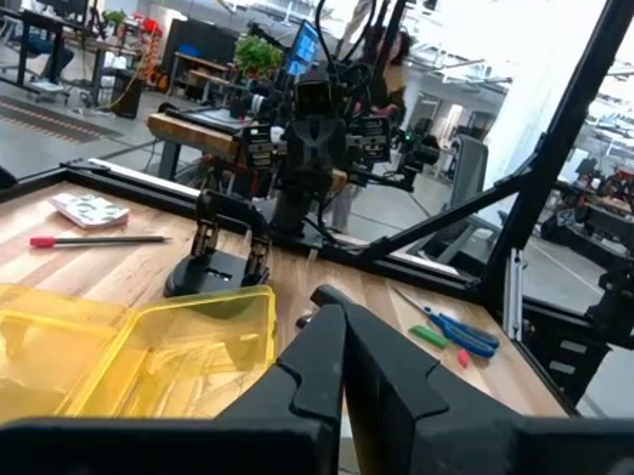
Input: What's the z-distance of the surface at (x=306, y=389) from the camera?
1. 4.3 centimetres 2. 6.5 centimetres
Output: 2.
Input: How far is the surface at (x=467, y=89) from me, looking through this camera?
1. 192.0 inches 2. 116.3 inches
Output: 1.
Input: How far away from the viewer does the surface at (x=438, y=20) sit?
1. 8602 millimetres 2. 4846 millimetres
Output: 2.
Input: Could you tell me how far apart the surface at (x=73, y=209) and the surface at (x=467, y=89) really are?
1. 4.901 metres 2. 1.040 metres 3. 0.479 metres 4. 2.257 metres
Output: 1.
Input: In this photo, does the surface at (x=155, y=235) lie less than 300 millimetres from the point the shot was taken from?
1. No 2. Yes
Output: 1.
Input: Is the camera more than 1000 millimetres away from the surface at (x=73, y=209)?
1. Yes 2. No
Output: 2.
